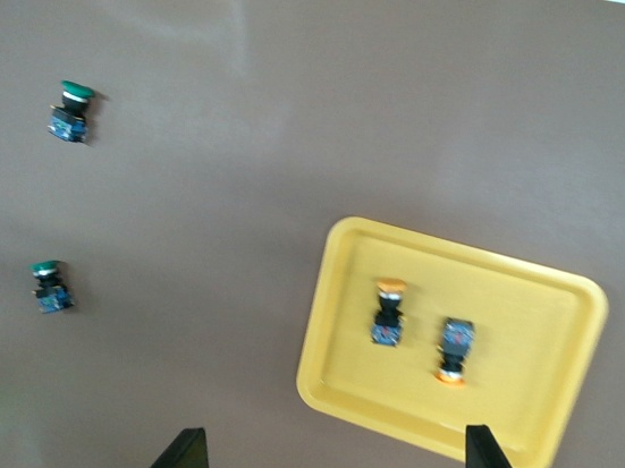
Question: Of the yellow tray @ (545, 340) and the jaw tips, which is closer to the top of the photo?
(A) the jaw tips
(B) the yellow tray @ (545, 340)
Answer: B

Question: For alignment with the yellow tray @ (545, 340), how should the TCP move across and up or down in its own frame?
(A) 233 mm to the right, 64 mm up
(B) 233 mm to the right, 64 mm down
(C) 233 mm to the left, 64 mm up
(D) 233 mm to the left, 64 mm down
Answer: B

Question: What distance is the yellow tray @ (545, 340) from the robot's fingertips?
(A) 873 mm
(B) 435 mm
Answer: B

